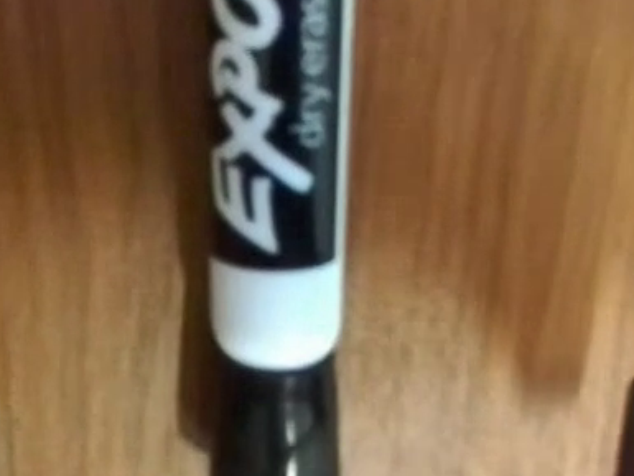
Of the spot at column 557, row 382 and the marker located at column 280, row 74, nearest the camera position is the marker located at column 280, row 74.
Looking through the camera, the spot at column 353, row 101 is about one hundred sixty-two millimetres away.
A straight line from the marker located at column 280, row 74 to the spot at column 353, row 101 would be twenty-three millimetres long.
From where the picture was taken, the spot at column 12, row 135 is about one hundred fifty-four millimetres away.
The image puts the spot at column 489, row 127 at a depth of one hundred sixty-seven millimetres.
